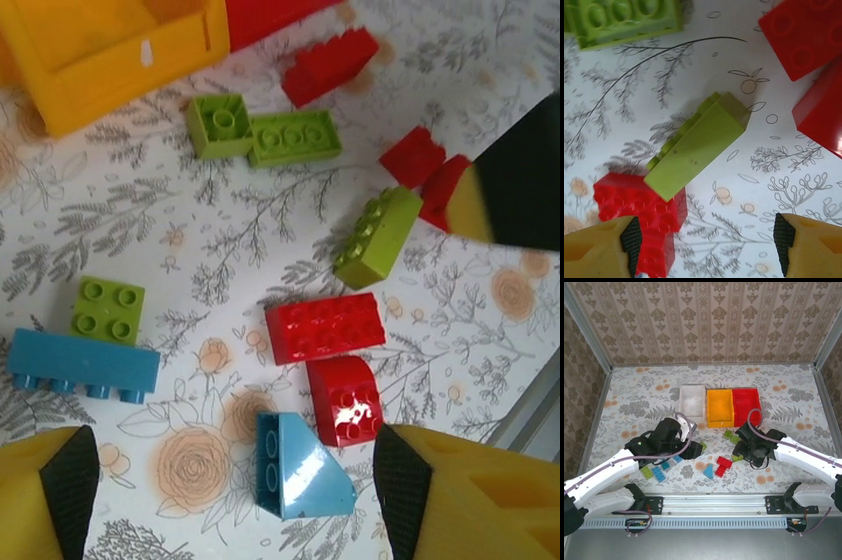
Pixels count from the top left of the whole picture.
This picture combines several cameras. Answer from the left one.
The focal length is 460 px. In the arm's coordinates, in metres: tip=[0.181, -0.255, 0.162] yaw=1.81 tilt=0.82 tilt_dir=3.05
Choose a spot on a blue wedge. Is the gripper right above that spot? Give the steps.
Blue wedge: at (304, 469)
Where the gripper would land: (139, 436)
Error right in the image ≈ 0.074 m
Error up in the image ≈ -0.016 m
Image right, in the arm's axes = (cos(yaw), sin(yaw)) = (cos(1.81), sin(1.81)) = (-0.237, 0.972)
Image up, in the arm's axes = (-sin(yaw), cos(yaw)) = (-0.972, -0.237)
Move = error right × image right + error up × image up = 0.074 × (-0.237, 0.972) + (-0.016) × (-0.972, -0.237) = (-0.002, 0.076) m
Target = tip + move = (0.181, -0.255) + (-0.002, 0.076) = (0.179, -0.179) m
Length of the move = √((-0.002)² + 0.076²) = 0.076 m
Lined up (within 0.02 m)? 0.076 ≥ 0.02, so no
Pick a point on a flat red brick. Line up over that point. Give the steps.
Flat red brick: at (323, 327)
Where the gripper would land: (139, 436)
Error right in the image ≈ 0.097 m
Error up in the image ≈ 0.057 m
Image right, in the arm's axes = (cos(yaw), sin(yaw)) = (cos(1.81), sin(1.81)) = (-0.237, 0.972)
Image up, in the arm's axes = (-sin(yaw), cos(yaw)) = (-0.972, -0.237)
Move = error right × image right + error up × image up = 0.097 × (-0.237, 0.972) + 0.057 × (-0.972, -0.237) = (-0.078, 0.081) m
Target = tip + move = (0.181, -0.255) + (-0.078, 0.081) = (0.103, -0.174) m
Length of the move = √((-0.078)² + 0.081²) = 0.112 m
Lined up already (within 0.02 m)? 0.112 ≥ 0.02, so no
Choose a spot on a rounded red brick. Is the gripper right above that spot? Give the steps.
Rounded red brick: at (344, 399)
Where the gripper would land: (139, 436)
Error right in the image ≈ 0.107 m
Error up in the image ≈ 0.017 m
Image right, in the arm's axes = (cos(yaw), sin(yaw)) = (cos(1.81), sin(1.81)) = (-0.237, 0.972)
Image up, in the arm's axes = (-sin(yaw), cos(yaw)) = (-0.972, -0.237)
Move = error right × image right + error up × image up = 0.107 × (-0.237, 0.972) + 0.017 × (-0.972, -0.237) = (-0.042, 0.100) m
Target = tip + move = (0.181, -0.255) + (-0.042, 0.100) = (0.139, -0.155) m
Length of the move = √((-0.042)² + 0.100²) = 0.108 m
Lined up (within 0.02 m)? 0.108 ≥ 0.02, so no
